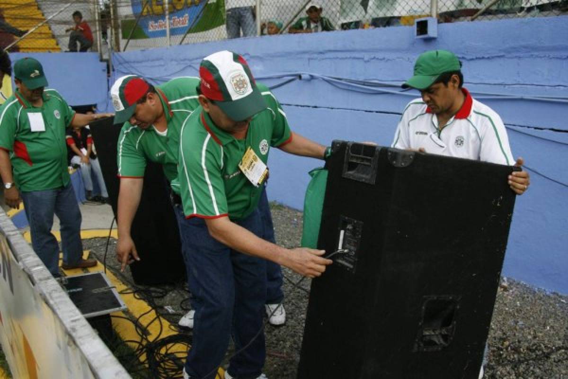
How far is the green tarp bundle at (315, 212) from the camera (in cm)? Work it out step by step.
Edge pixels: (319, 167), (307, 247)
Real size ≈ 38.3 cm
Apparent size = sqrt((319 - 307)^2 + (247 - 167)^2) = 81 px
Focal length ≈ 530 px
Depth = focal length * real size / apparent size = 530 * 38.3 / 81 = 250.6 cm
